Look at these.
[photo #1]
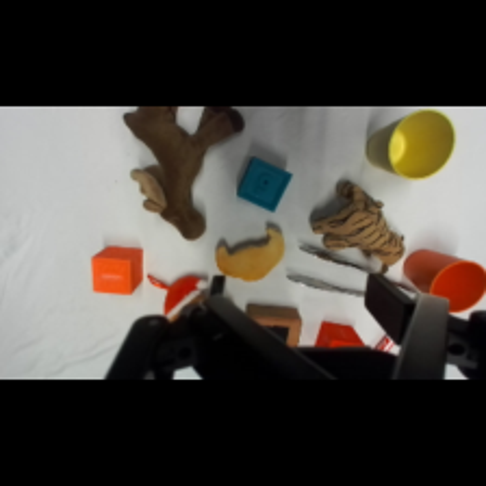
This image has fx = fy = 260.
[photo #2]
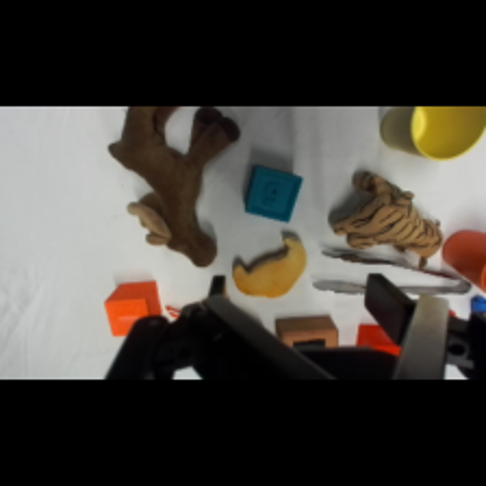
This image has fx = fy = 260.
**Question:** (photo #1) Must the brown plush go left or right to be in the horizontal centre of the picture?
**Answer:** right

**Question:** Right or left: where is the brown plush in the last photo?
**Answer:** right

